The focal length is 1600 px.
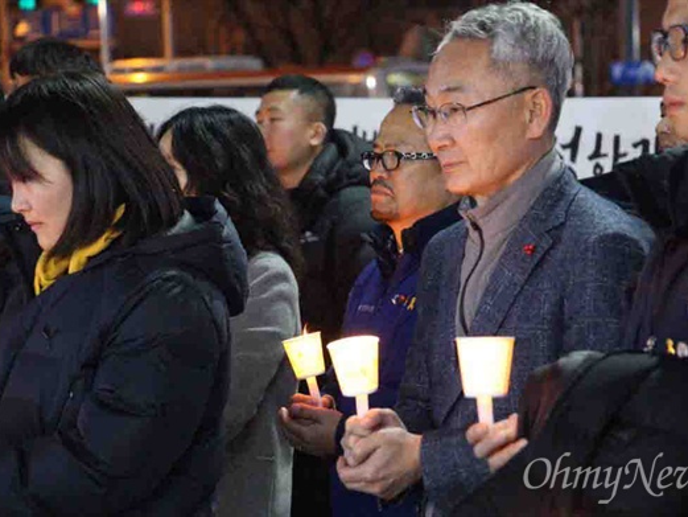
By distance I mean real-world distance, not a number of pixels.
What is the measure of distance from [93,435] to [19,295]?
24.2 inches

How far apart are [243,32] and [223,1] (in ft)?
6.22

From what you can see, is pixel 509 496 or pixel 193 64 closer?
pixel 509 496

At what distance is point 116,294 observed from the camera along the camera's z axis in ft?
12.9

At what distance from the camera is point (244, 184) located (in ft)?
18.9

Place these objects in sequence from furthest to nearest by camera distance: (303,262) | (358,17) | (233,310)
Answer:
(358,17), (303,262), (233,310)

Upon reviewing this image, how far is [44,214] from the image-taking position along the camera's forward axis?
13.4ft

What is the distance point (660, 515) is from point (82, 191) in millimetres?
1878

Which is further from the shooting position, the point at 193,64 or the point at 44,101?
the point at 193,64

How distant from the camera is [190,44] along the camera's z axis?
116 feet

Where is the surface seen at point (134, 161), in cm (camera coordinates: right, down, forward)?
(-54, -25, 408)

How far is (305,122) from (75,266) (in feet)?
12.5

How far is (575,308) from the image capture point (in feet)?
12.4

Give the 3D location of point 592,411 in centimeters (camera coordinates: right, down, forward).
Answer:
(43, 27, 279)

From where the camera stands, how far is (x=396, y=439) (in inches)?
146

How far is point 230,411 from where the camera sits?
5420 millimetres

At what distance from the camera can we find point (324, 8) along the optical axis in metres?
29.4

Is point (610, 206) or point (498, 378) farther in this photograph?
point (610, 206)

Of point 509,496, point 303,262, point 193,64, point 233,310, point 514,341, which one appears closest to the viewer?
point 509,496

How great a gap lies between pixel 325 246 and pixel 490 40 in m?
3.04

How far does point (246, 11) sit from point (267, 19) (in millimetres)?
439

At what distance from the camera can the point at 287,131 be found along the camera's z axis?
784 centimetres

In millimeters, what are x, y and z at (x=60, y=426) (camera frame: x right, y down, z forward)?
(-692, 409, 3896)
